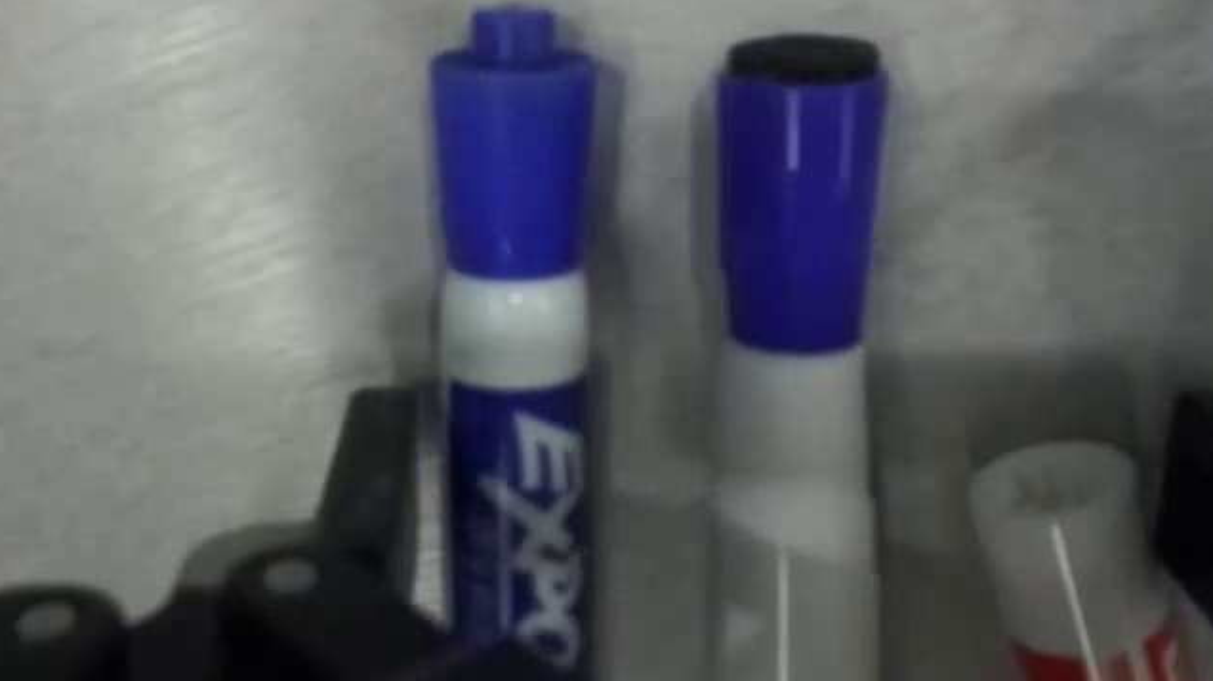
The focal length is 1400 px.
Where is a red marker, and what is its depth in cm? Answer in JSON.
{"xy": [1091, 619], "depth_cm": 15.2}
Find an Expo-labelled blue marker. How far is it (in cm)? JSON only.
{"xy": [513, 180], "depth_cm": 14.8}
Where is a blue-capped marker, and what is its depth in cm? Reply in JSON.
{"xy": [800, 216], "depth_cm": 14.8}
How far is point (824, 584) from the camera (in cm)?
15.9
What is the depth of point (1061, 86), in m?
0.158
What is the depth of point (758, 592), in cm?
16.0
